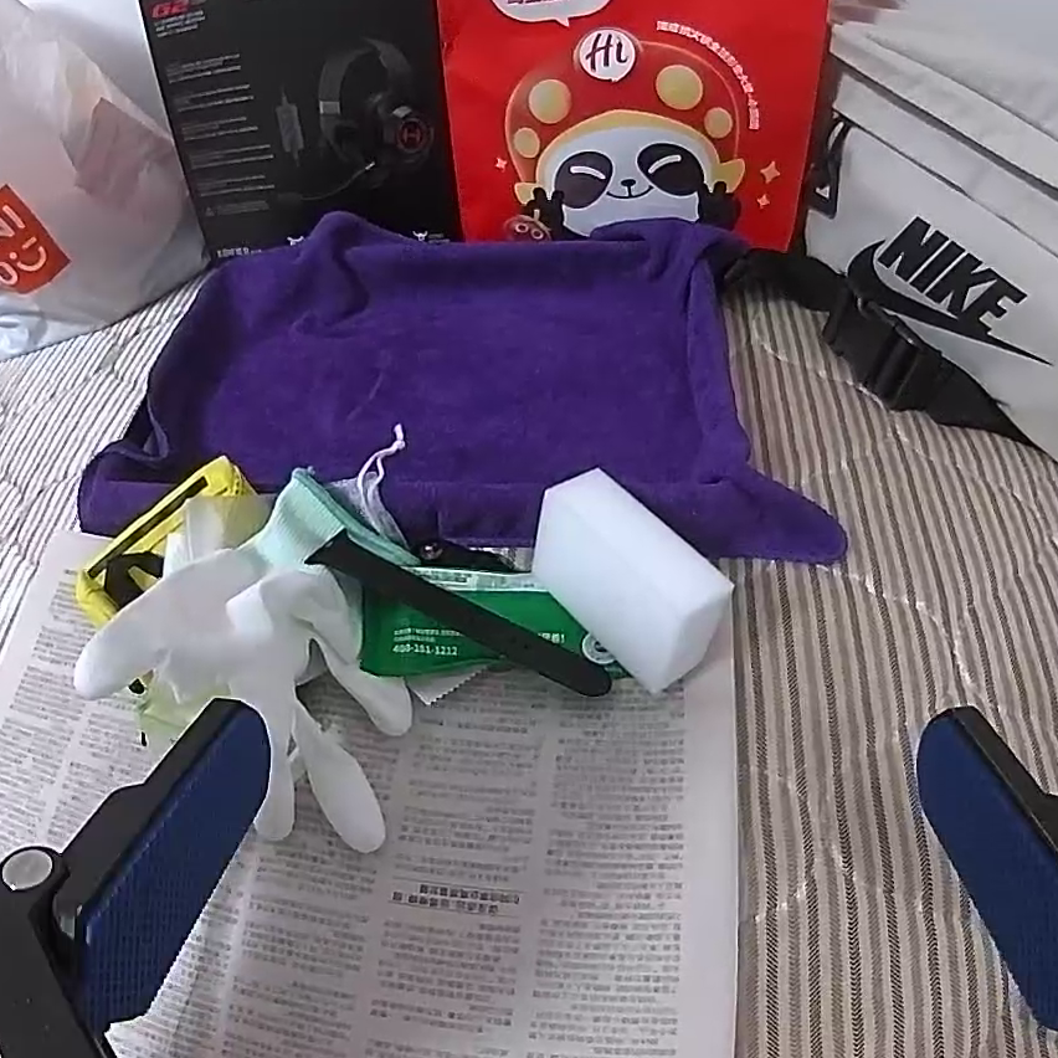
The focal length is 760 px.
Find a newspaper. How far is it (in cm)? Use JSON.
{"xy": [492, 1010], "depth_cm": 22.3}
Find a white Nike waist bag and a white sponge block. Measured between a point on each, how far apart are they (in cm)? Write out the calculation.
White Nike waist bag: at (1010, 207), depth: about 34.9 cm
White sponge block: at (610, 561), depth: about 29.4 cm
Gap across the image: about 28.3 cm
Depth gap = 34.9 - 29.4 = 5.5 cm
Distance = sqrt(gap across the image^2 + depth gap^2) = sqrt(28.3^2 + 5.5^2) = 28.8 cm
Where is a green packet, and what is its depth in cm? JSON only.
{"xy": [402, 640], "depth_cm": 30.5}
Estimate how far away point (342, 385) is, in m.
0.433
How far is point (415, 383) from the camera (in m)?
0.434
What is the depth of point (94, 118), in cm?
40.1
